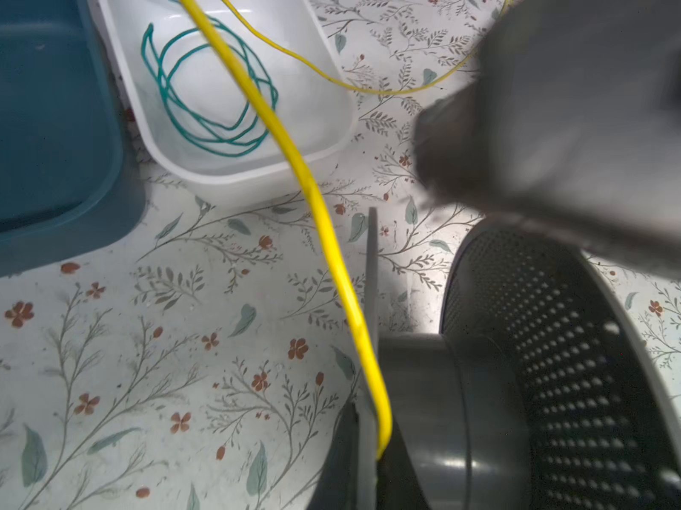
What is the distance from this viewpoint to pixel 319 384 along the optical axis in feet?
0.786

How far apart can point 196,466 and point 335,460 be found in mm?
199

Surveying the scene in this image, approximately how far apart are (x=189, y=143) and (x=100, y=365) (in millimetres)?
181

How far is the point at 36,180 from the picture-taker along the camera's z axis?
256 millimetres

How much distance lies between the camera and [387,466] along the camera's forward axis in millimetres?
67

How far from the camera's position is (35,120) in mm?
270

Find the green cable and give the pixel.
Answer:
(273, 95)

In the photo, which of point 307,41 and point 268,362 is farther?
point 307,41

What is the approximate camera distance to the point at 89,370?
0.223 metres

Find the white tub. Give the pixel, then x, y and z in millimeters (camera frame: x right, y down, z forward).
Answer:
(240, 185), at (-73, -48, 221)

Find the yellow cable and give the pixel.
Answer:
[324, 230]

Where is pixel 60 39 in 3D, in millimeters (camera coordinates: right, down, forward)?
(-259, -189, 293)

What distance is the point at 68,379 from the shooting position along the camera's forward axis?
0.723 feet

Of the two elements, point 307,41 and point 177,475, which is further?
point 307,41

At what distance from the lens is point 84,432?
213 mm

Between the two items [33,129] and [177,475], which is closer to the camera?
[177,475]

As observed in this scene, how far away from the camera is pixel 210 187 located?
21.4 cm

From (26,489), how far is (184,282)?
14.6 centimetres

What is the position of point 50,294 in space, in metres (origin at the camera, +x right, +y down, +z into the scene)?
(-0.215, 0.027, 0.235)

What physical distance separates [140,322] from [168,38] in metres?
0.254
